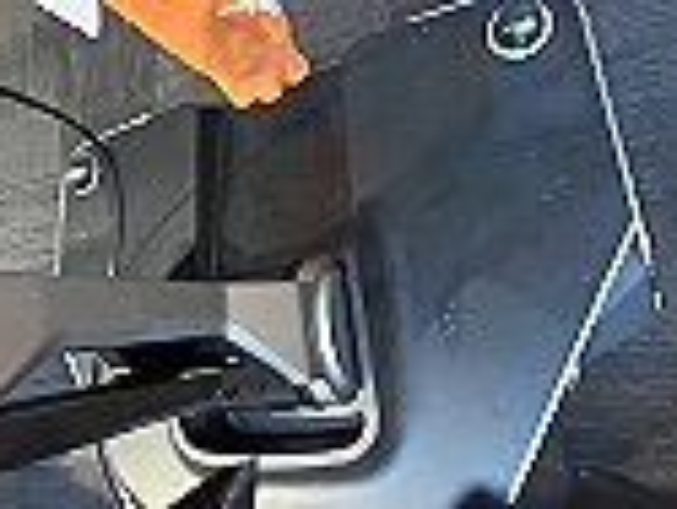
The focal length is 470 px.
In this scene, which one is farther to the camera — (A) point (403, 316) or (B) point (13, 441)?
(A) point (403, 316)

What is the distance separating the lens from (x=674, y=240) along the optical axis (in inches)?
24.20

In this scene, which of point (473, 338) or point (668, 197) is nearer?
point (473, 338)

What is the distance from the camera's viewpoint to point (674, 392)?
1.988 feet

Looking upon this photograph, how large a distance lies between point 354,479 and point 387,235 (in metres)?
0.219

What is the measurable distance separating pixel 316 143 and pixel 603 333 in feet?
1.137

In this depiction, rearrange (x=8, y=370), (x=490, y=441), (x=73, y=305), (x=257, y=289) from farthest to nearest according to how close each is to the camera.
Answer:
(x=490, y=441)
(x=257, y=289)
(x=73, y=305)
(x=8, y=370)

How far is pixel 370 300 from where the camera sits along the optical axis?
0.438m

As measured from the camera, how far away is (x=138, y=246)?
1.854 ft

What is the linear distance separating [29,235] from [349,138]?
0.908m

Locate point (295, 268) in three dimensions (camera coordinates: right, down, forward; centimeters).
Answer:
(-3.7, 1.2, 39.9)

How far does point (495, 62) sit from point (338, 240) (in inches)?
8.86

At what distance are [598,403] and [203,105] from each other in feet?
2.123

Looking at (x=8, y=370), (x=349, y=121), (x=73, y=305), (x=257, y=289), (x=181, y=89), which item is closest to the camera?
(x=8, y=370)

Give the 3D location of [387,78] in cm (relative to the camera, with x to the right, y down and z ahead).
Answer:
(5.0, -18.0, 48.5)

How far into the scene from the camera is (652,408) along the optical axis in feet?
2.012

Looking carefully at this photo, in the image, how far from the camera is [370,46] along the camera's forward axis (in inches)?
19.78

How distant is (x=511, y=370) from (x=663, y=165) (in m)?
0.427

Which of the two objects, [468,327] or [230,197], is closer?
[468,327]

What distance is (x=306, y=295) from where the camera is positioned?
35.7cm

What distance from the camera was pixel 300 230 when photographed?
0.515m

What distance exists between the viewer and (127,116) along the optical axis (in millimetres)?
968

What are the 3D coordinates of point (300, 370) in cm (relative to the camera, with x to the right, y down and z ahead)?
(-2.7, 8.3, 33.7)
